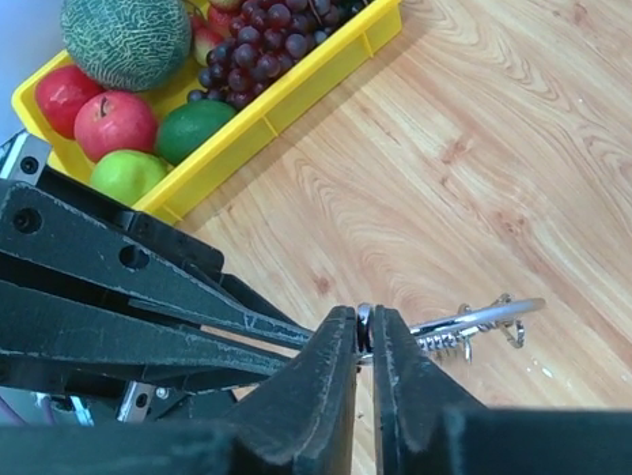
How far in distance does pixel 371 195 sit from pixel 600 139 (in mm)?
203

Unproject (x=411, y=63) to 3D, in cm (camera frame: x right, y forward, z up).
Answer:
(9.5, 57.6, 17.2)

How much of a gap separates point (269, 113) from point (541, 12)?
0.279 metres

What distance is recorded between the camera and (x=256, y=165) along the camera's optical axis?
589 mm

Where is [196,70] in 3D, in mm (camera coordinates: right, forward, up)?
(-129, 655, 183)

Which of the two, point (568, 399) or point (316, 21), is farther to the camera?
point (316, 21)

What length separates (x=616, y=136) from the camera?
47.6 centimetres

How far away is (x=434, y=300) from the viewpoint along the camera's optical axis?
0.474 meters

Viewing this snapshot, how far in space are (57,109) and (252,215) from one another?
0.235 meters

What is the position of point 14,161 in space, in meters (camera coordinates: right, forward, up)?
(-0.095, 0.193, 0.024)

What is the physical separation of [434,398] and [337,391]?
0.061ft

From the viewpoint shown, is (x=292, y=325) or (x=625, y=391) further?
(x=625, y=391)

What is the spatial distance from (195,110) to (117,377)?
15.10 inches

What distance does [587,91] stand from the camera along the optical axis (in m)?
0.501

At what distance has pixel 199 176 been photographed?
21.95 inches

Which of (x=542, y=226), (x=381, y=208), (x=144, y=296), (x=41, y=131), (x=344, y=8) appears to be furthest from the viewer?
(x=41, y=131)

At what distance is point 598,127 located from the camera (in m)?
0.484

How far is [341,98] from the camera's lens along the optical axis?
0.586 metres

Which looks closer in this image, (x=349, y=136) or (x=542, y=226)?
(x=542, y=226)

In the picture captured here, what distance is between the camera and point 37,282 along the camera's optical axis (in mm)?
188

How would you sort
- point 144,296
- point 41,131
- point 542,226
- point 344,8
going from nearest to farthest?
point 144,296 < point 542,226 < point 344,8 < point 41,131

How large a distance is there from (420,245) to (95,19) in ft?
1.175

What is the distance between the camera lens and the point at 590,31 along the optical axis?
20.63 inches
